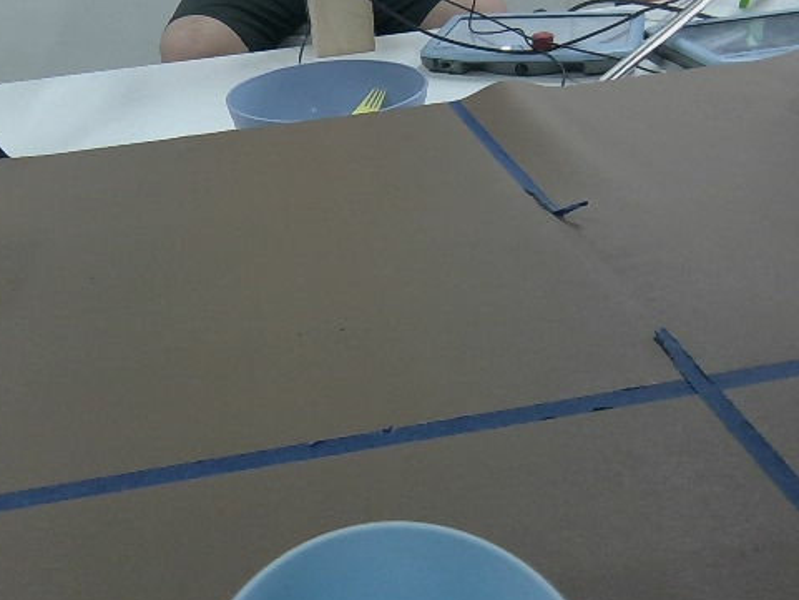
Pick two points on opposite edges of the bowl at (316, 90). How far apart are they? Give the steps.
Real size ≈ 19.7 cm
Edges: (226, 102), (424, 76)
Size in the image = √((424 − 226)² + (102 − 76)²) = 200 px
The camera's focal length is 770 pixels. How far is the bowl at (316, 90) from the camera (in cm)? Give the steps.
Depth = focal length × real size ÷ size in the image = 770 × 19.7 ÷ 200 = 75.8 cm
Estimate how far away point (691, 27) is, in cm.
109.2
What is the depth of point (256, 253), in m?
0.462
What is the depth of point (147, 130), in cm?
98.3
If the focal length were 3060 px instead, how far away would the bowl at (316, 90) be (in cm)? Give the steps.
Depth = focal length × real size ÷ size in the image = 3060 × 19.7 ÷ 200 = 301.4 cm
